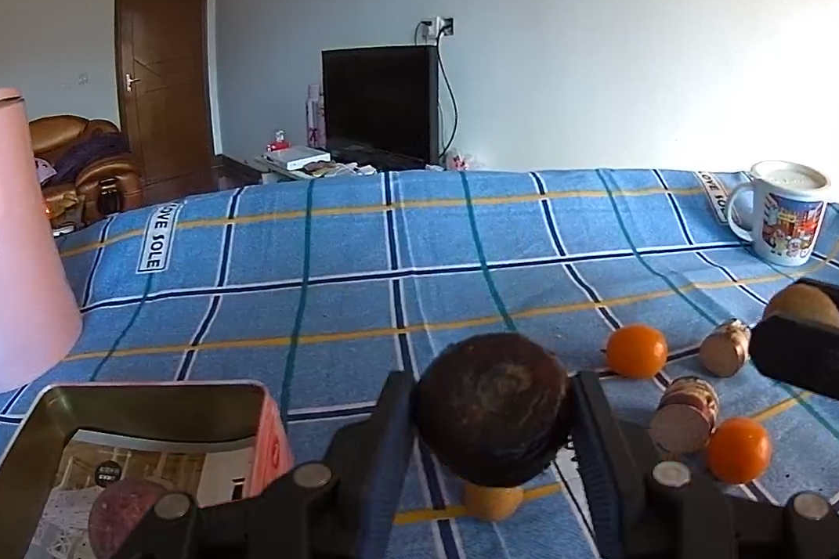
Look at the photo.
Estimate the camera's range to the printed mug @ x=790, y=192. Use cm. 41.9 centimetres from the camera.
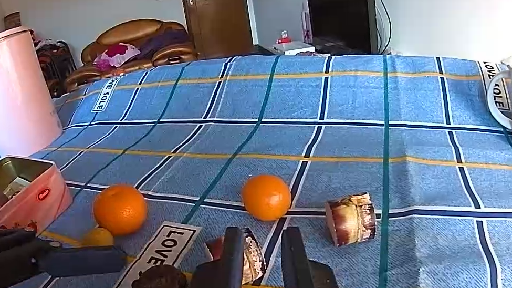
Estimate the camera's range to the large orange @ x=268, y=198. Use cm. 23.7 centimetres from the camera.
